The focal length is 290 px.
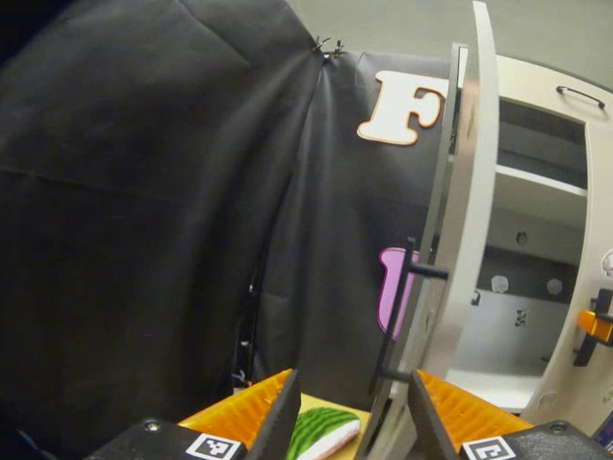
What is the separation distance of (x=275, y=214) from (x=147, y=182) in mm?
358

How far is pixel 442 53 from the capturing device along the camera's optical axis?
2.225 ft

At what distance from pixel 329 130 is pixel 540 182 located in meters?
0.577

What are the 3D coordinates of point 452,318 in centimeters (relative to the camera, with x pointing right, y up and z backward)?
(8.1, -5.7, -13.8)

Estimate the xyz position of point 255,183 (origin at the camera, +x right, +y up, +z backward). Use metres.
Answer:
(-0.118, 0.121, -0.633)

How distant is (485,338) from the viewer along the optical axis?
0.546m

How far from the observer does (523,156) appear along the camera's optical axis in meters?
0.564

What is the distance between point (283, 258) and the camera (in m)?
0.718

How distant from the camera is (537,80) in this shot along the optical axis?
334mm

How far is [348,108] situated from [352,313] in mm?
666

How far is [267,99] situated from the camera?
59.7 cm

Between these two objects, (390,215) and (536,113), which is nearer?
(536,113)

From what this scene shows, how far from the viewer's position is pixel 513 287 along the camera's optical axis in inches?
21.12

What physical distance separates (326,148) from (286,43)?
37.0 cm

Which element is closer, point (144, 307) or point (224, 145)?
point (144, 307)

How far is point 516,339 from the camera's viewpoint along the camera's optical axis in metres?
0.510

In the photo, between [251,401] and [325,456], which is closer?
[251,401]

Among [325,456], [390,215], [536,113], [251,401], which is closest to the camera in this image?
[251,401]

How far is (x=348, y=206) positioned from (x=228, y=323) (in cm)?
46.0

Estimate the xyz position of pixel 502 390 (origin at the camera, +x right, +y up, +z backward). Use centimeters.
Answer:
(36.3, -35.0, -36.1)

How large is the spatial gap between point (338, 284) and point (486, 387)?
475mm

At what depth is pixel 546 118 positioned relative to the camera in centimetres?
35.6

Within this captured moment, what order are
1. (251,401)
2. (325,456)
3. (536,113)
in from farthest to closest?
(325,456) → (536,113) → (251,401)
